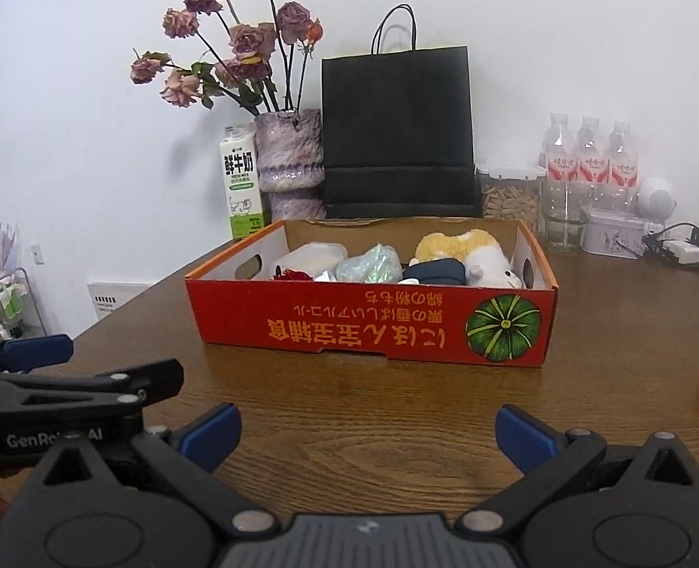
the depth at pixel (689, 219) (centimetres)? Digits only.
56.3
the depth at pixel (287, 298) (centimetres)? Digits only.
32.7
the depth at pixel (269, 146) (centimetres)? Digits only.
67.3
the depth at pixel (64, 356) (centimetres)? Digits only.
20.6
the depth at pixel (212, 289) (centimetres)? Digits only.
34.7
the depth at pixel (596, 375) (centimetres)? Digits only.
27.0
